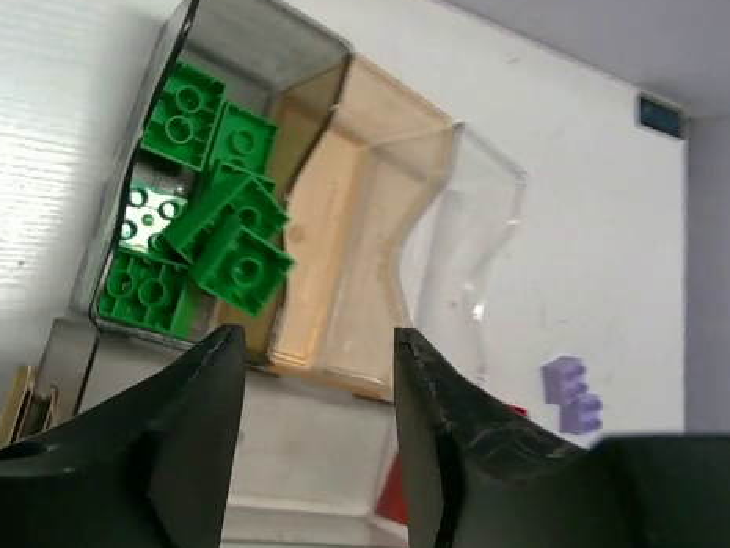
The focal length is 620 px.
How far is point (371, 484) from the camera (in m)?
0.399
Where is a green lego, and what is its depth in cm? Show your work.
Location: (237, 269)
Opposite edges: (209, 243), (272, 292)
Span in the image = √((272 - 209)² + (292 - 243)²) = 80 px
True span ≈ 3.5 cm
Distance = focal length · true span / span in the image = 620 · 3.5 / 80 = 27.1 cm
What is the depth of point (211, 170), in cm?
29.7
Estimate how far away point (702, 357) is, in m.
0.720
